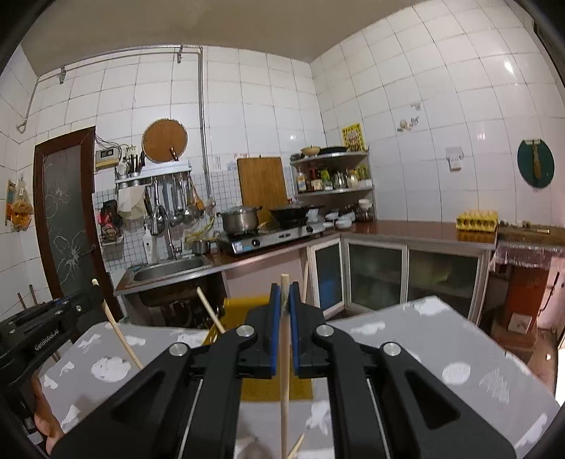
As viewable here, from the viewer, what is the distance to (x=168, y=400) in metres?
0.038

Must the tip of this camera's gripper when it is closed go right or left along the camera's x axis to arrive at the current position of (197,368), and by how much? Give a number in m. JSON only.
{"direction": "left", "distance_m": 0.029}

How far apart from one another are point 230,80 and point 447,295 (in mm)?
2405

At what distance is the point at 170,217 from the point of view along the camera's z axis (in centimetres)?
139.2

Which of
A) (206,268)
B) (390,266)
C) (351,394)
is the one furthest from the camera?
(390,266)

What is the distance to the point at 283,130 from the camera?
6.464 feet

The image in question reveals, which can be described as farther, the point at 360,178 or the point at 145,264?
the point at 360,178

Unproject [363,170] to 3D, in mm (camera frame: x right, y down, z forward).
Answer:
(749, -576, 1899)

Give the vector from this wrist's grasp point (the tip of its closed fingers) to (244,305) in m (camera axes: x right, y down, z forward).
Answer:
(-0.063, 0.081, 0.204)

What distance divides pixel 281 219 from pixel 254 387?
1395 mm

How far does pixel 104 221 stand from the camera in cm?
116.2

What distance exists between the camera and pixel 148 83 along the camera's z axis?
4.056ft

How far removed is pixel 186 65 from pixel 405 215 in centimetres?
237.0

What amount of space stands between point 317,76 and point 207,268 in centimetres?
240.7

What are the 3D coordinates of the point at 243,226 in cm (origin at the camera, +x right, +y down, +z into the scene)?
(-25.7, -3.3, 138.7)

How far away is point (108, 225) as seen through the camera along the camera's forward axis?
112.2 centimetres

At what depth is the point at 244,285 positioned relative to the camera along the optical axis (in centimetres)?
124.8

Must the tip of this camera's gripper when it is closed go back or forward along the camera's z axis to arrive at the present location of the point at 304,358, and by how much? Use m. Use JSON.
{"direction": "back", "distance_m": 0.068}

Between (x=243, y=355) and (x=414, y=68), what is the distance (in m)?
2.100

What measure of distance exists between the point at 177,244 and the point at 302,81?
7.093 ft

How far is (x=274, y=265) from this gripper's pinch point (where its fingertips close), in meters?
1.246

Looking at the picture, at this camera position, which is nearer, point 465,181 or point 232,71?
point 465,181

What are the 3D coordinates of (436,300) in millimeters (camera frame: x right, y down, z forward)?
(410, 185, 457)

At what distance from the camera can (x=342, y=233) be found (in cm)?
158.4

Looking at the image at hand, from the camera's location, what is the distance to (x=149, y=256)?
1.341m

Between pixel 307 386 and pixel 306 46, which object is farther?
pixel 306 46

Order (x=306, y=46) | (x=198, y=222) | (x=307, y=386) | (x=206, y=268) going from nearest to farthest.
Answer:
1. (x=307, y=386)
2. (x=206, y=268)
3. (x=198, y=222)
4. (x=306, y=46)
